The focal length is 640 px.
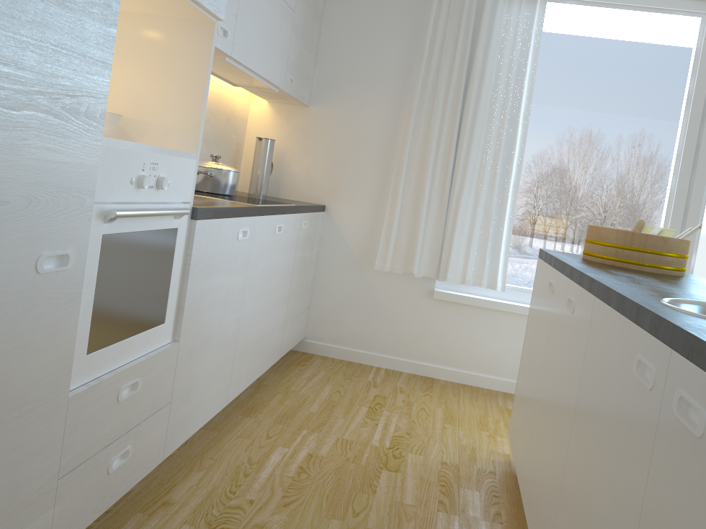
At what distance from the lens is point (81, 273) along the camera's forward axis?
146cm

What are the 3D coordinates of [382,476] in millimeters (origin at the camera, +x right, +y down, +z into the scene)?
(116, 821, 2532)

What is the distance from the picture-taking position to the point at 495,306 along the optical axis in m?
3.86

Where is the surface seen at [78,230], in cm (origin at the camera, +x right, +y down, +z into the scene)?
(-61, -8, 142)

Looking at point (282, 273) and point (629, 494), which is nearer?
point (629, 494)

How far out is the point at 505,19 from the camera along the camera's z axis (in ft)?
12.0

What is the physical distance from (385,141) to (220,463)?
2227 millimetres

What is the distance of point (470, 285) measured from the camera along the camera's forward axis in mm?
3792

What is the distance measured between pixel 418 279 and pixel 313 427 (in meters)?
1.37

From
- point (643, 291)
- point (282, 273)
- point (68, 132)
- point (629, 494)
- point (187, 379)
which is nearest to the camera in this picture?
point (629, 494)

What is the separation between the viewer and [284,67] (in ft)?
10.9

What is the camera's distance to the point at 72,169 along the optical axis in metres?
1.35

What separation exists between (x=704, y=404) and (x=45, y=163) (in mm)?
1229

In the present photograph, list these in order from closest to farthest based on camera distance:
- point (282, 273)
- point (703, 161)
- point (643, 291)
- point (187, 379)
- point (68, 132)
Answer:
point (68, 132) < point (643, 291) < point (187, 379) < point (282, 273) < point (703, 161)

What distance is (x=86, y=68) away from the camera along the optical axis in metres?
1.33

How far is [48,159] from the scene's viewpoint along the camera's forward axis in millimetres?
1269

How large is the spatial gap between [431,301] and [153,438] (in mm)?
2243

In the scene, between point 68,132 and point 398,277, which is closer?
point 68,132

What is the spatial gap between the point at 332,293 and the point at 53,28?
2.96m

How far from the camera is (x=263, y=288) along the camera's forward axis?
296 centimetres

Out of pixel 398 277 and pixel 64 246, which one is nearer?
pixel 64 246

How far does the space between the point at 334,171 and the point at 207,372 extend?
1897 millimetres

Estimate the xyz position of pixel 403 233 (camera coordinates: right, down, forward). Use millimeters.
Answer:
(308, -189, 3870)
